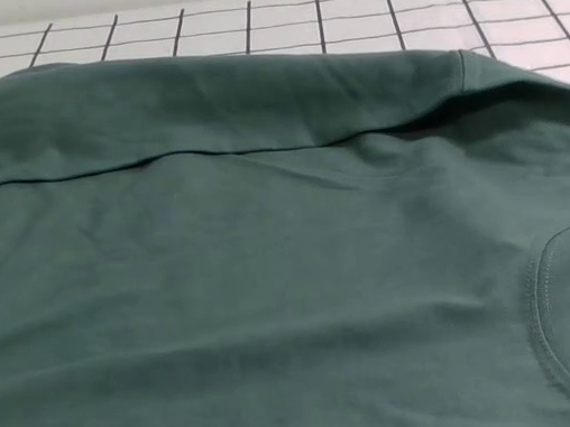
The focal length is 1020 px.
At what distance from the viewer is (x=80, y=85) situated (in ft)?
1.815

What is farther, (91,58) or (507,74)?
(91,58)

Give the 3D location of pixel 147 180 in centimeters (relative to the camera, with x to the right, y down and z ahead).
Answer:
(-6.9, -1.6, 51.0)

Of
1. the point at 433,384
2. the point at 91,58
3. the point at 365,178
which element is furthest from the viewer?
the point at 91,58

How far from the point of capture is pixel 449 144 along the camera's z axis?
51.2 centimetres

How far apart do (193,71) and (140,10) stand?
0.234 m

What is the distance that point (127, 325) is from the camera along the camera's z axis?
0.402m

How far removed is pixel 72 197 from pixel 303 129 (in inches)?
4.94

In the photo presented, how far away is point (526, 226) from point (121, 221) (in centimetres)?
18.5

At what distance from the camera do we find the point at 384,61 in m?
0.544

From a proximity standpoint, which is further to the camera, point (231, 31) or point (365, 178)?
point (231, 31)

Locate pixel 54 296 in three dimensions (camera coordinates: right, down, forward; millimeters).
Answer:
(-98, 35, 429)

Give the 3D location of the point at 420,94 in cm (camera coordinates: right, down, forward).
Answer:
(7.0, -6.1, 53.4)

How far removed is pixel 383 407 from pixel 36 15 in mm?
539

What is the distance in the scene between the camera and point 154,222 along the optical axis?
47.3 centimetres

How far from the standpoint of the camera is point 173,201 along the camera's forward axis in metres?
0.491

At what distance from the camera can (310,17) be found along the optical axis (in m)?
0.723

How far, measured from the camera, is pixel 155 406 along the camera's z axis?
357 mm

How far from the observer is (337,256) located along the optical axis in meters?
0.433

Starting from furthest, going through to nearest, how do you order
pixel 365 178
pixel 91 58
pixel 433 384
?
pixel 91 58 > pixel 365 178 > pixel 433 384

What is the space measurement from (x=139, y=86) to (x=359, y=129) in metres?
0.122

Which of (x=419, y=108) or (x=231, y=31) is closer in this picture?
(x=419, y=108)

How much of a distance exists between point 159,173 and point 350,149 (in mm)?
98
